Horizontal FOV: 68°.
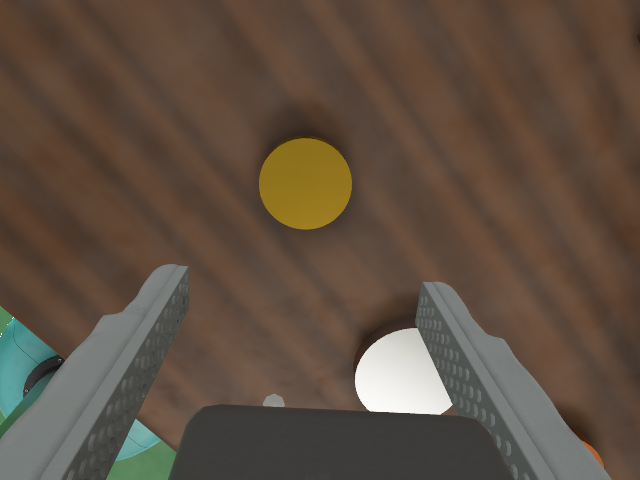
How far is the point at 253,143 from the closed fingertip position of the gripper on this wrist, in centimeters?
14.9

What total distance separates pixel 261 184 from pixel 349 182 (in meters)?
0.05

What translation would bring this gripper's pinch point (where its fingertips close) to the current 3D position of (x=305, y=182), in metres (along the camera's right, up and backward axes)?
(-0.004, 0.054, -0.116)

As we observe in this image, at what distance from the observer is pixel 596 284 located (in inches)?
12.99

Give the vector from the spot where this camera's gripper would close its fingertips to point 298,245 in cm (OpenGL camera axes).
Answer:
(-0.9, 1.6, -14.5)

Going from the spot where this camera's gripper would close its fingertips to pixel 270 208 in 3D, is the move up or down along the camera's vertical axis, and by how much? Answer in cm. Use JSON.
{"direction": "up", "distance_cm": 3.9}

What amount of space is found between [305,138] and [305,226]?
0.177ft

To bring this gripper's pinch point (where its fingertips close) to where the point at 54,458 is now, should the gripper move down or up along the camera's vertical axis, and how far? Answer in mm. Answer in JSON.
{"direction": "down", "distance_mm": 17}

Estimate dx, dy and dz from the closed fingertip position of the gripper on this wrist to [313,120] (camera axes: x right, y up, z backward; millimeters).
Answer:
(1, 92, -118)

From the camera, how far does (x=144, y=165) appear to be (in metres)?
0.29

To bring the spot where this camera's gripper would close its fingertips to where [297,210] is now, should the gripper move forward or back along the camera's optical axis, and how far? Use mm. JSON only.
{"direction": "forward", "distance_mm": 122}

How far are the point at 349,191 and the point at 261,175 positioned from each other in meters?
0.05

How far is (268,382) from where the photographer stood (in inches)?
13.67

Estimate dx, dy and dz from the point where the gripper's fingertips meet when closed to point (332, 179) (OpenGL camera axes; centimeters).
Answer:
(1.3, 5.6, -11.6)

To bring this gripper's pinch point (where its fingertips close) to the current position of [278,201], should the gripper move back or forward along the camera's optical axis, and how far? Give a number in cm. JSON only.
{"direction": "forward", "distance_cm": 12.0}

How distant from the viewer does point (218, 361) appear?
1.114ft

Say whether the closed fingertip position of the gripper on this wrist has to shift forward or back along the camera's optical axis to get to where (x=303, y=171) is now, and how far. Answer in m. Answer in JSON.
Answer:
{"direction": "forward", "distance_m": 0.114}

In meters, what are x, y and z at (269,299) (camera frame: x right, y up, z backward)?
(-0.035, -0.041, -0.325)

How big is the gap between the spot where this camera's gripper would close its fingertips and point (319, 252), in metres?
0.15

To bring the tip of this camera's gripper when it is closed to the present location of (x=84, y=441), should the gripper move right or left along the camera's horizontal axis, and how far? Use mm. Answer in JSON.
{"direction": "left", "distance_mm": 37}
